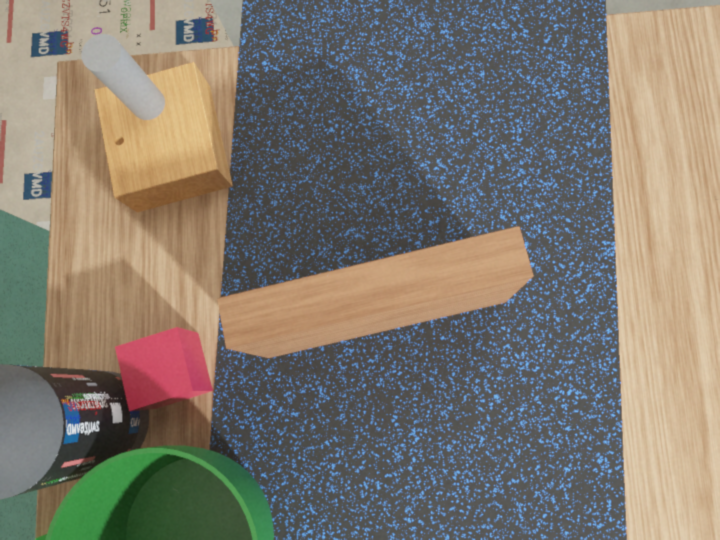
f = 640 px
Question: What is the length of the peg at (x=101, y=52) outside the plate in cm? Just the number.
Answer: 6.4

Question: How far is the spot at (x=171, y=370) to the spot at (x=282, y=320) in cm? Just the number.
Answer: 10.0

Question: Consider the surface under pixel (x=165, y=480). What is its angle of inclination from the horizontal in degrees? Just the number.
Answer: 0

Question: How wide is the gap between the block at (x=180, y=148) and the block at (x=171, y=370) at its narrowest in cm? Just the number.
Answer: 9.2

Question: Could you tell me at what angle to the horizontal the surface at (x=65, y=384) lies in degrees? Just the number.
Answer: 90

